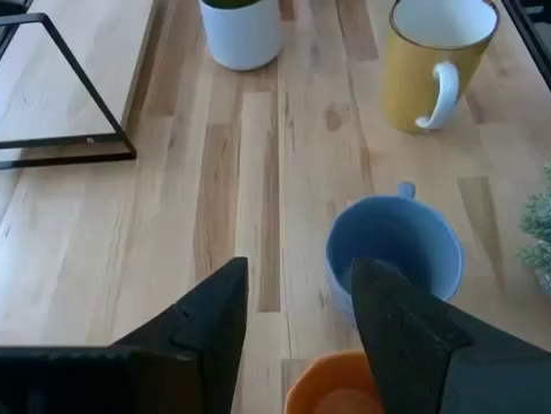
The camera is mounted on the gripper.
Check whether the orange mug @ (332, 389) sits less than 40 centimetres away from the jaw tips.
yes
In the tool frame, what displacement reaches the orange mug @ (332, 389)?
right: 3.6 centimetres, then down: 16.9 centimetres, then forward: 12.3 centimetres
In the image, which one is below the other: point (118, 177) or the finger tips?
the finger tips
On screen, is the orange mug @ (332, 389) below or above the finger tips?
below
